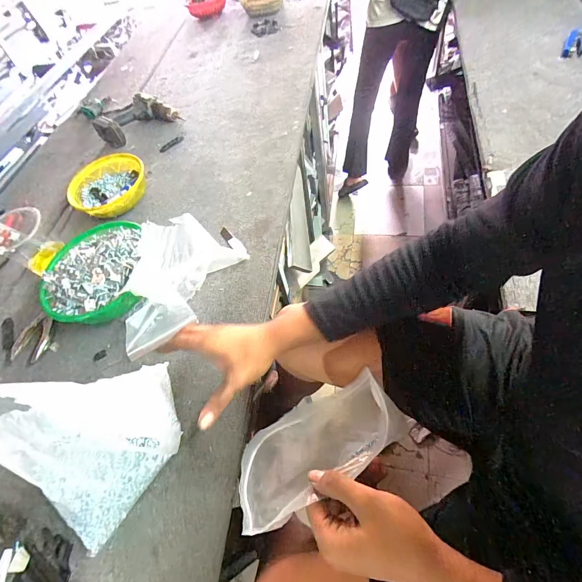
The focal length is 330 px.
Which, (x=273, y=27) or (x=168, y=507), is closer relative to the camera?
(x=168, y=507)

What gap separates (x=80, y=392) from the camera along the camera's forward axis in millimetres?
438

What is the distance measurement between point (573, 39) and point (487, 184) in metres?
0.674

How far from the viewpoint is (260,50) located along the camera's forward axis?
1099mm

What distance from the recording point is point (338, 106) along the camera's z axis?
2.087 m

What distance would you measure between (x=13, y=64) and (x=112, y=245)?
166.8cm

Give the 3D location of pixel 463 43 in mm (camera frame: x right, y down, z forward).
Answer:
(609, -875, 1171)

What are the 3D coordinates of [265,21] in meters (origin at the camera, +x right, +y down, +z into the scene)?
(-0.089, -0.923, 1.138)

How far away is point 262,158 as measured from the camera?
33.82 inches

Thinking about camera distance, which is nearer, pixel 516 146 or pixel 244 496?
pixel 244 496

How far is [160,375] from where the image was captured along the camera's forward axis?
55.8 cm

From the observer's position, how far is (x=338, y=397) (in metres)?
0.391

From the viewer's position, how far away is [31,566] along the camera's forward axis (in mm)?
465

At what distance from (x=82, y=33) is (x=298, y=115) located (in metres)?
1.575

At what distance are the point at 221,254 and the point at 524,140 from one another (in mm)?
922

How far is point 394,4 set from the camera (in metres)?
1.369

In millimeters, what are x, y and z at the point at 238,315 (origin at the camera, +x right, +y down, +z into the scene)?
(-100, 47, 639)

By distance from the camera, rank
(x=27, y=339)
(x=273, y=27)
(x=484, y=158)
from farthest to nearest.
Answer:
1. (x=273, y=27)
2. (x=484, y=158)
3. (x=27, y=339)

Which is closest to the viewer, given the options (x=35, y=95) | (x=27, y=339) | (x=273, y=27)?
(x=27, y=339)

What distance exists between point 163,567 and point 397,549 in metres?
0.356

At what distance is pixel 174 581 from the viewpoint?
444 millimetres

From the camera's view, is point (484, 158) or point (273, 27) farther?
point (273, 27)

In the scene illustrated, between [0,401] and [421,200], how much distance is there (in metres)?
2.233
